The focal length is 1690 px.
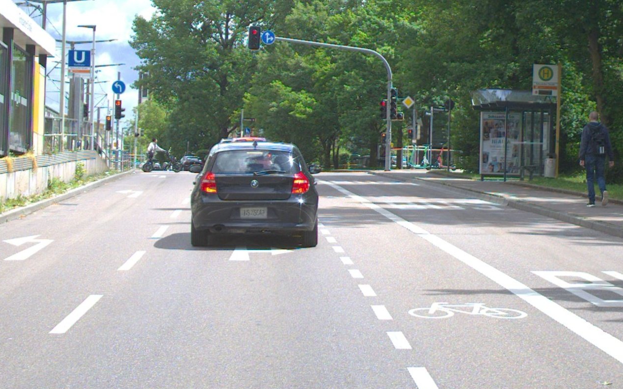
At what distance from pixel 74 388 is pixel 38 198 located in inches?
988

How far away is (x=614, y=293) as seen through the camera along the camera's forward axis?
16.7 meters

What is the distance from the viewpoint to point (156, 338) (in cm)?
1268

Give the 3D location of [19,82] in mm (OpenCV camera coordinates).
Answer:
(-5766, -2212, 33489)

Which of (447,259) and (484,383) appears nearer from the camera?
(484,383)

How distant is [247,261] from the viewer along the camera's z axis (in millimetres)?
20427

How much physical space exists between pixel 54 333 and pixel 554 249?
1148cm

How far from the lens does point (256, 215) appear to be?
71.3 ft

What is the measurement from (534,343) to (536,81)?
48559 mm

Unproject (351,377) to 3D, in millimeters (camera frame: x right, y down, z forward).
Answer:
(255, 1154, 10718)

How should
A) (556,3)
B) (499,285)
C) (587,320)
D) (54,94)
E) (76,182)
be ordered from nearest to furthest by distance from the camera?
(587,320) → (499,285) → (54,94) → (76,182) → (556,3)

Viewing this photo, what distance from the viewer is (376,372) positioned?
10921 mm

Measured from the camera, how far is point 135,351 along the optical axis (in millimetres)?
11923

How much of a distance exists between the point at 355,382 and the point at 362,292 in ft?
20.0

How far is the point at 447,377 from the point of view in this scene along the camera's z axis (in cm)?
1070

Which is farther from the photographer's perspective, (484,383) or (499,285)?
(499,285)

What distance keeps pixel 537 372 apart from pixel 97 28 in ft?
147

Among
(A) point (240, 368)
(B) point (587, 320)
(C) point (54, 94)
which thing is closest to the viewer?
(A) point (240, 368)

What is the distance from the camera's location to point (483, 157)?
214ft

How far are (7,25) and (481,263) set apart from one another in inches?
623

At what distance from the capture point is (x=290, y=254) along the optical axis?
2159 centimetres

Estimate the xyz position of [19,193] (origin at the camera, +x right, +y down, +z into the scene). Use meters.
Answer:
(-5.62, -0.03, 32.74)

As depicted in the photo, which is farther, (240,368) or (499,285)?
(499,285)
